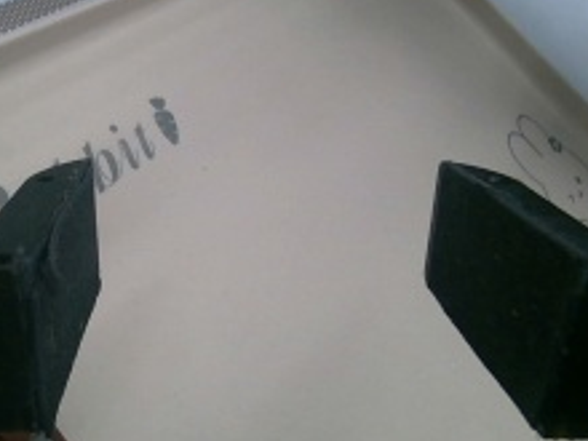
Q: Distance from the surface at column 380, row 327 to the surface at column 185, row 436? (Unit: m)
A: ~0.090m
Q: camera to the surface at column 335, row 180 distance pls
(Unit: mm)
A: Somewhere near 246mm.
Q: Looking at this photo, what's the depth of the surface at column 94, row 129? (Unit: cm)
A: Somewhere near 18.9cm.
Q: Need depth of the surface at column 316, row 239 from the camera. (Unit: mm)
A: I'd say 225mm.
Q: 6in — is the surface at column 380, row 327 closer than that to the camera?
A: nope
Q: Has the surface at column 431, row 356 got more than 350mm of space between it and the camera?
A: nope
